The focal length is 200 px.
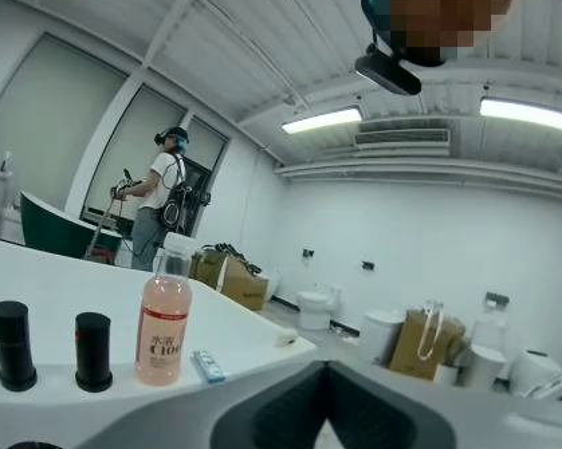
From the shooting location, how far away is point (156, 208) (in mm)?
1377

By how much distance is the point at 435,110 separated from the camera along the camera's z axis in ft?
5.658

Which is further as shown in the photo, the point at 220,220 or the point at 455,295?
the point at 220,220

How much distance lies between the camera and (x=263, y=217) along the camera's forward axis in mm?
3884

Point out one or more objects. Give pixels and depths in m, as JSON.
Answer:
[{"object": "pink bottle", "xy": [164, 322], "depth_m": 0.204}]

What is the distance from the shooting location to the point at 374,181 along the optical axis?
2.965 m

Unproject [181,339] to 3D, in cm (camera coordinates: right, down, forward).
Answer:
(-13.0, 13.8, 22.0)

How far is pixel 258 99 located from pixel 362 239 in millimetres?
2516

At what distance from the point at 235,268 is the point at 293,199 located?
2.105m

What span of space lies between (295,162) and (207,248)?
2.472 m

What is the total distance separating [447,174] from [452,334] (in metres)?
2.107

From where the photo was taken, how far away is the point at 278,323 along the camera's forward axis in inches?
86.16

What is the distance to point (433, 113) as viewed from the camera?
1.757 meters

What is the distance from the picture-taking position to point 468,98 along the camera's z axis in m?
1.368

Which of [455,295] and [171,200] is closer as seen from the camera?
[171,200]

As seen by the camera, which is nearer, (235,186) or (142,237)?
(142,237)

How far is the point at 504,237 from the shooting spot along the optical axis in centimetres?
151.3

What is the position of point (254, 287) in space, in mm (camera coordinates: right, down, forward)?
(-356, 790, 2490)
